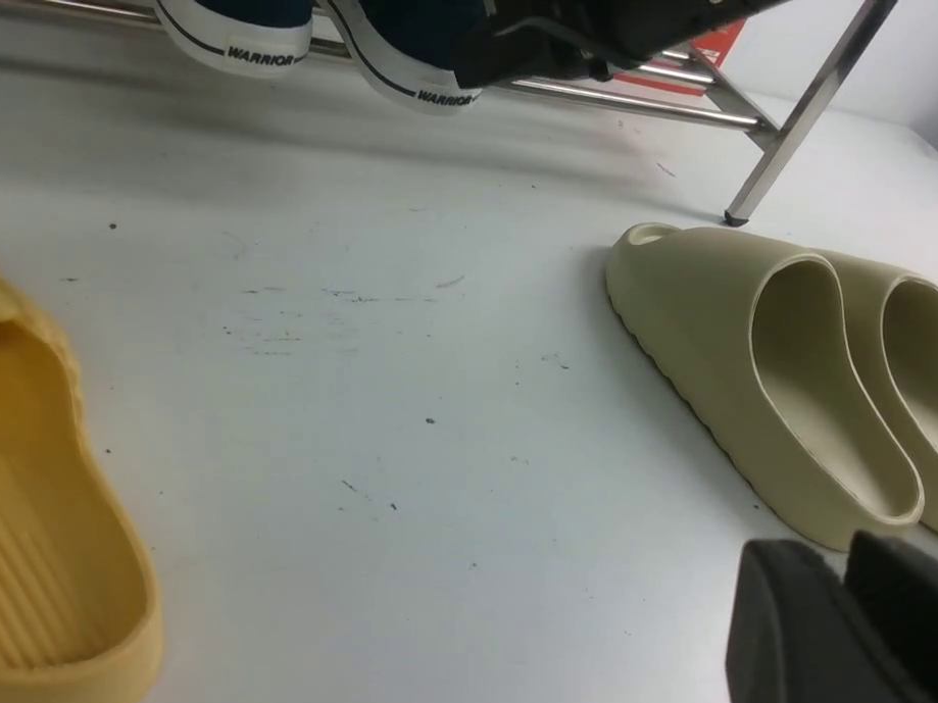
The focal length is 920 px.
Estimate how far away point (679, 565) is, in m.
0.414
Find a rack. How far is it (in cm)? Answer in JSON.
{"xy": [682, 67], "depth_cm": 72.3}
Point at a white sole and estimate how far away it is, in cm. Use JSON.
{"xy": [246, 49], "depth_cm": 43.1}
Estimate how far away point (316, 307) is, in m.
0.449
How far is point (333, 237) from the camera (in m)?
0.497
